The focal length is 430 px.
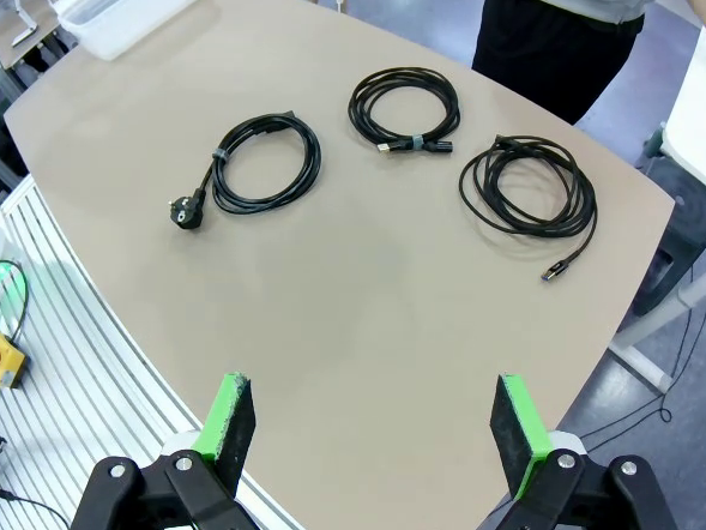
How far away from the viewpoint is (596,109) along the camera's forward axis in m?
1.677

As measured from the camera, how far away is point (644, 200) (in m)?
0.481

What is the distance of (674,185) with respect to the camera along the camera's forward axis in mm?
1008

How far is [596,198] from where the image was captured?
48.9cm

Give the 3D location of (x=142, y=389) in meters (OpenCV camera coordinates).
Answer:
(-0.328, 0.190, 0.599)

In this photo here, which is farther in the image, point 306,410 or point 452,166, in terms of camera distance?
point 452,166

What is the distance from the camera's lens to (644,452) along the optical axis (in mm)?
1076

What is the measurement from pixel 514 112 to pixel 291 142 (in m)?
0.315

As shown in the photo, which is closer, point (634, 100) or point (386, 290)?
point (386, 290)

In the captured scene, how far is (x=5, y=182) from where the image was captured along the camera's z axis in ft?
5.533

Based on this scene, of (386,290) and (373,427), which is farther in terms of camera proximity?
(386,290)

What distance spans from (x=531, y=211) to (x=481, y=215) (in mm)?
69

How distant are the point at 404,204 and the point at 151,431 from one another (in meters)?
0.488

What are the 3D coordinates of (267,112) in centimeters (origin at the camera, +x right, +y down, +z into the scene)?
(-12.5, -22.4, 60.2)

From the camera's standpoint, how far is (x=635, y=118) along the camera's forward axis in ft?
5.395

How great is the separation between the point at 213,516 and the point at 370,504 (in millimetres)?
346

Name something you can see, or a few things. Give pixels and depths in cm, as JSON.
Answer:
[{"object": "chunky plug", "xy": [187, 211], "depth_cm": 49.5}]

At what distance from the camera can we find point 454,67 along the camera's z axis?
60.7 centimetres
